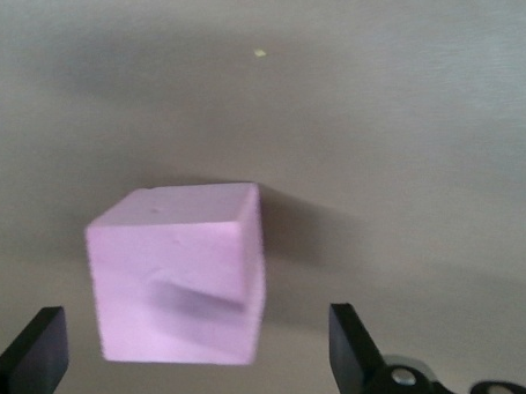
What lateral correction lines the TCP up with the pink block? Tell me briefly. Just about 0.9 cm left.
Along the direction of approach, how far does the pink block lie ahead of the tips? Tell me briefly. 1.0 cm from the fingertips.
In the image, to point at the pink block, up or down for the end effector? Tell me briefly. Direction: up.
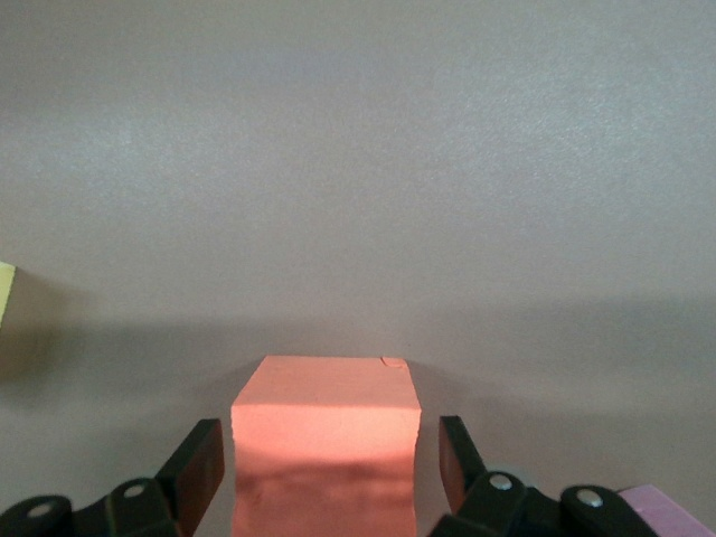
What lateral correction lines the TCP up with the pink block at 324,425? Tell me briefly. Just about 0.1 cm left.
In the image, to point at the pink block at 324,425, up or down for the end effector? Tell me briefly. Direction: up.
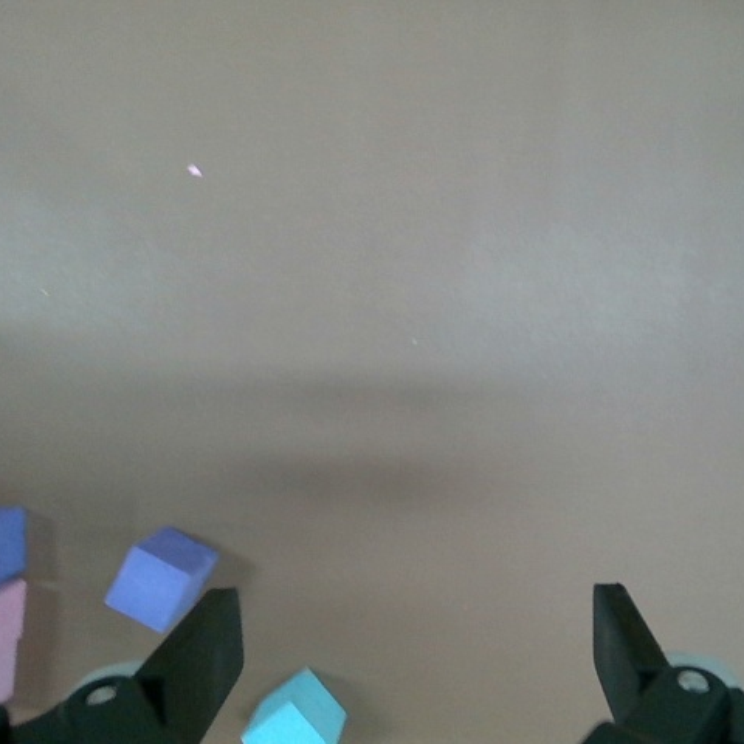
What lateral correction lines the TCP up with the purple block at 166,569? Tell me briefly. Just about 24.0 cm left.
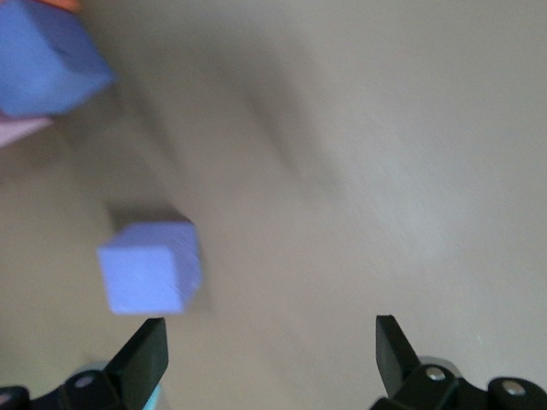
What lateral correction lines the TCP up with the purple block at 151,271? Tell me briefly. Just about 10.3 cm left.
